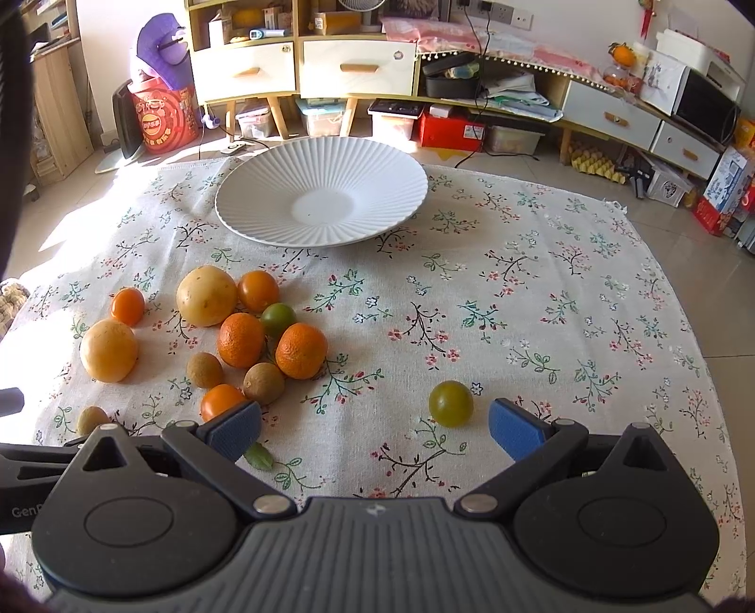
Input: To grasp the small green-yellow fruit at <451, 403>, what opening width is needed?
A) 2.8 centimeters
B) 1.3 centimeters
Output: A) 2.8 centimeters
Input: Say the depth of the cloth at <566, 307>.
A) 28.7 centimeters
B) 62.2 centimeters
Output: A) 28.7 centimeters
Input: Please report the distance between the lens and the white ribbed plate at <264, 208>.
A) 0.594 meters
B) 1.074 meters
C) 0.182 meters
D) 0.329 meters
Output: D) 0.329 meters
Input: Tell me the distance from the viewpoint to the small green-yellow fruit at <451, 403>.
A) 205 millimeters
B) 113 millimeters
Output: A) 205 millimeters
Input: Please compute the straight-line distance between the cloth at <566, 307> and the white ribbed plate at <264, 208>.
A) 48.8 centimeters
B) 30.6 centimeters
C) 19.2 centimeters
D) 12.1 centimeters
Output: B) 30.6 centimeters
